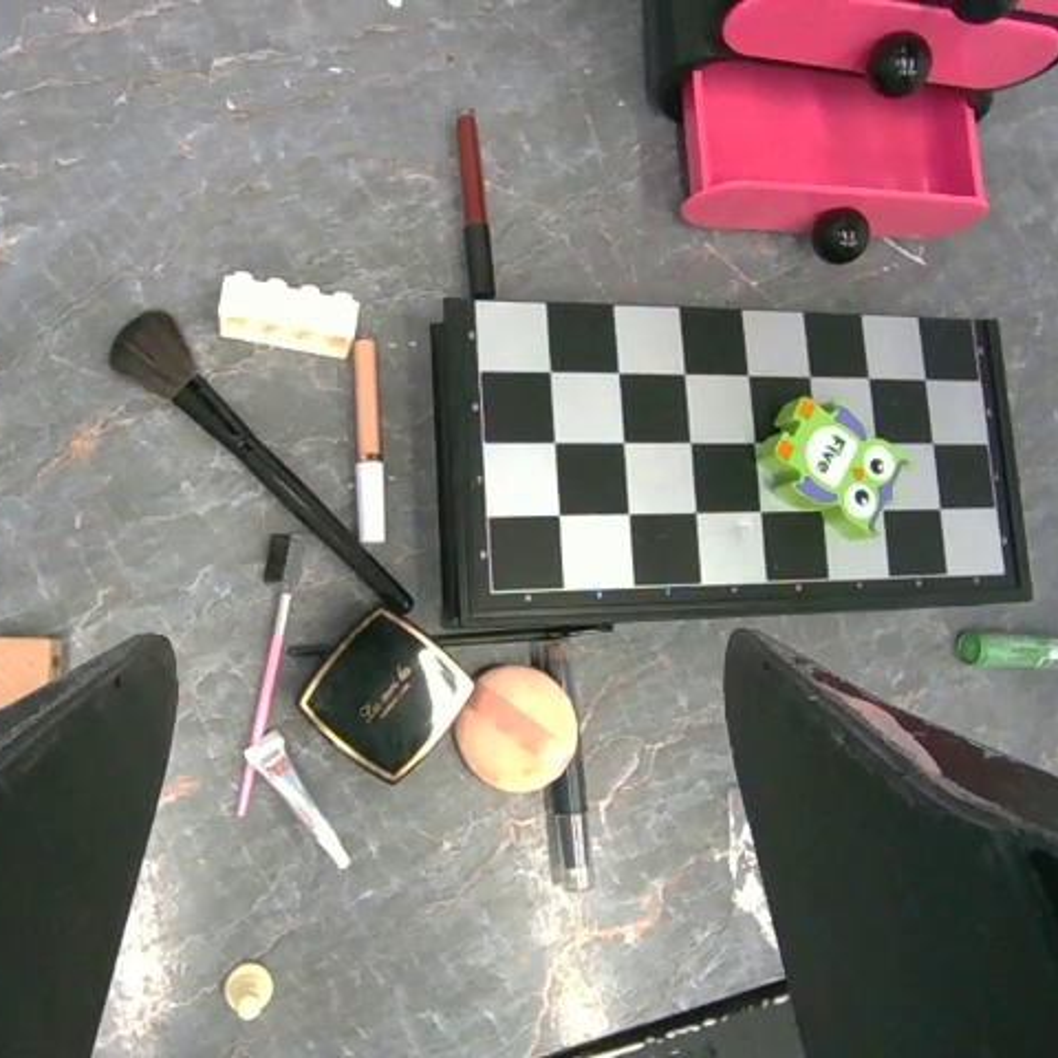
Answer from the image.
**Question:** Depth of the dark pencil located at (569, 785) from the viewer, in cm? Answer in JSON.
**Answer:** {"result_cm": 46.7}

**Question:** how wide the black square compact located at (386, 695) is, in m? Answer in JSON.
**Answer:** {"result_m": 0.065}

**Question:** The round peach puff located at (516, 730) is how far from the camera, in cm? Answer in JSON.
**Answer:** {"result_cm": 45.6}

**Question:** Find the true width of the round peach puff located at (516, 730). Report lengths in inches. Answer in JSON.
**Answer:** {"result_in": 2.3}

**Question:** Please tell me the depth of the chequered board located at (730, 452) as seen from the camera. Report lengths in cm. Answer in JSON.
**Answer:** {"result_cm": 48.1}

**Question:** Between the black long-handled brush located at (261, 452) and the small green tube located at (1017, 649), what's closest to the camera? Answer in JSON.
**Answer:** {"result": "black long-handled brush"}

